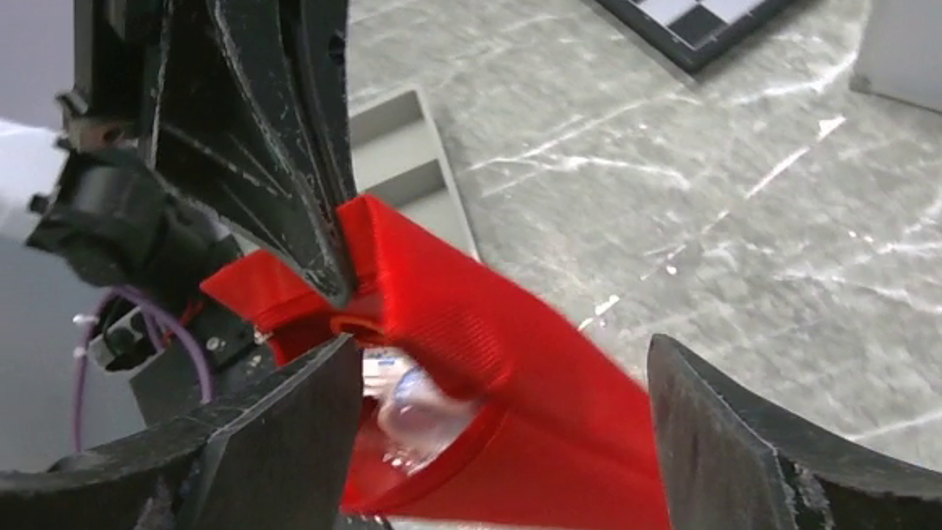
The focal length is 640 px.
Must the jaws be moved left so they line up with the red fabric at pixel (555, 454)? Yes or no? no
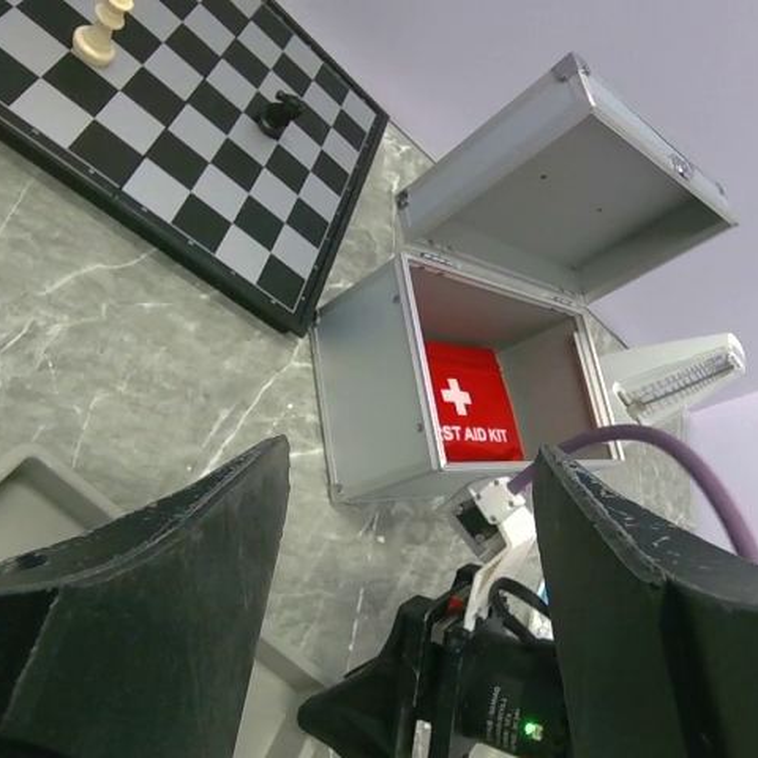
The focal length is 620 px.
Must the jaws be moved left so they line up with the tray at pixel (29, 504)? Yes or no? yes
